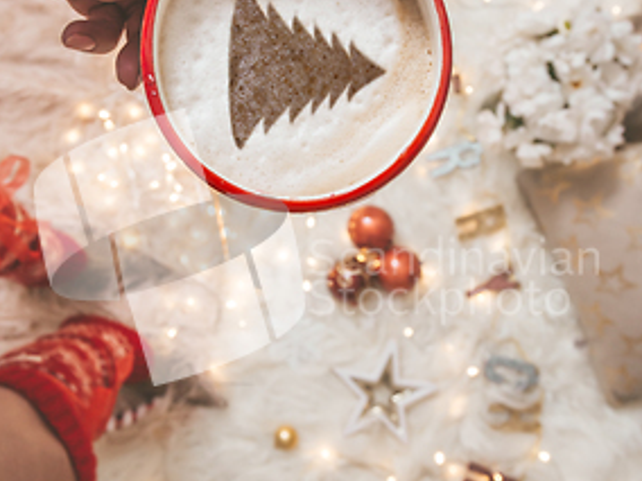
Tell me the distance between the wooden star ornament seen at column 383, row 396 and the gift box seen at column 634, row 260.
A) 42.9 centimeters
B) 22.9 centimeters
=> B)
Quick check: width of the wooden star ornament seen at column 383, row 396?
A) 8.4 centimeters
B) 18.4 centimeters
C) 40.3 centimeters
=> A)
Check whether the width of the flower arrangement seen at column 566, row 86 is under 20 centimeters.
A) No
B) Yes
=> B)
